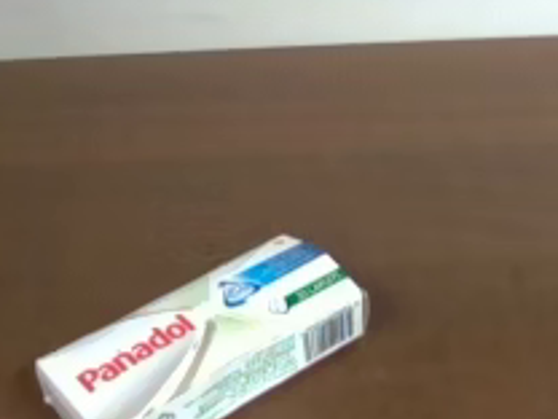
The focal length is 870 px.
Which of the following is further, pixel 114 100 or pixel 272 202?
pixel 114 100

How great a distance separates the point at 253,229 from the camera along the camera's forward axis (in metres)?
0.436

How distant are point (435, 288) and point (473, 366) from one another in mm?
51

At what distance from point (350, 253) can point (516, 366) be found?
3.92 inches

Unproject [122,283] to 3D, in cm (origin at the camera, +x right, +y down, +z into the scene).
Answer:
(-7.3, 3.4, 40.0)

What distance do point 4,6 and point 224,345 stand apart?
1.252 ft

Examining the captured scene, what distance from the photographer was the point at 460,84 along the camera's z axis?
0.566 metres

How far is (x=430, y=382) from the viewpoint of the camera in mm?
342

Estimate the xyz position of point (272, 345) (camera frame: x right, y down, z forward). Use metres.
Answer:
(-0.003, 0.051, 0.329)

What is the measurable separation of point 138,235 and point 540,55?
12.65 inches

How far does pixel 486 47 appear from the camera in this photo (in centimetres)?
61.5

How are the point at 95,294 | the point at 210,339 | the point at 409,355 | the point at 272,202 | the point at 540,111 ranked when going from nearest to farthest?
the point at 210,339
the point at 409,355
the point at 95,294
the point at 272,202
the point at 540,111

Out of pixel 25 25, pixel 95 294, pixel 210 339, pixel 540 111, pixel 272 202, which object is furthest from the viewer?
pixel 25 25

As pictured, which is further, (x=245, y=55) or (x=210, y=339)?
(x=245, y=55)

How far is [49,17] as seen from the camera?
0.609m

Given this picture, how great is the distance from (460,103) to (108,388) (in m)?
0.321

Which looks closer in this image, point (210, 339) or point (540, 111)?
point (210, 339)

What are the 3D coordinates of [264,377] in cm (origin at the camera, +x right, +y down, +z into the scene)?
(-0.6, 6.4, 33.2)

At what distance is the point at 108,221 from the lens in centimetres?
44.4

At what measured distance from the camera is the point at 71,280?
1.323 feet

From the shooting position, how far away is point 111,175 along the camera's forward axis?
48.4 centimetres

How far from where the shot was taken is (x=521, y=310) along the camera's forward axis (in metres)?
0.379

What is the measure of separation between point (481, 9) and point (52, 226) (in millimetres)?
345
